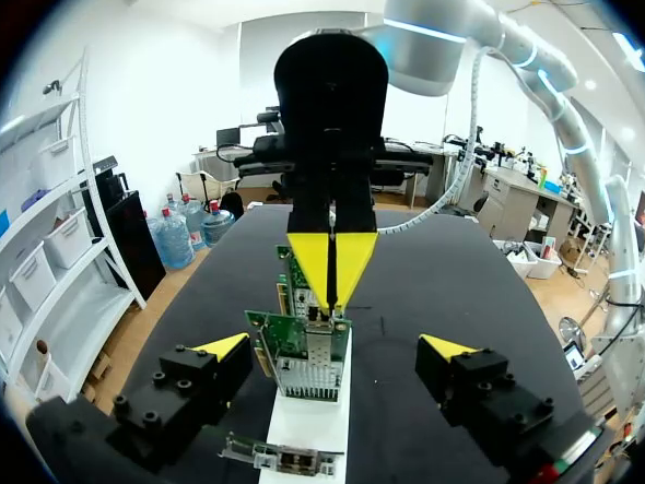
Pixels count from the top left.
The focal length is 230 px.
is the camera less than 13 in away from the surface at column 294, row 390 Yep.
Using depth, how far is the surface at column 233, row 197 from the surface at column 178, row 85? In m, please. 1.543 m.
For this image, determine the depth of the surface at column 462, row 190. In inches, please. 79.4 in.
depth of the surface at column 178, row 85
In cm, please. 169.8 cm.
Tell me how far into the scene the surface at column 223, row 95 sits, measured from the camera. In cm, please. 248.8 cm.
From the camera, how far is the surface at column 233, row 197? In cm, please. 194.2 cm.
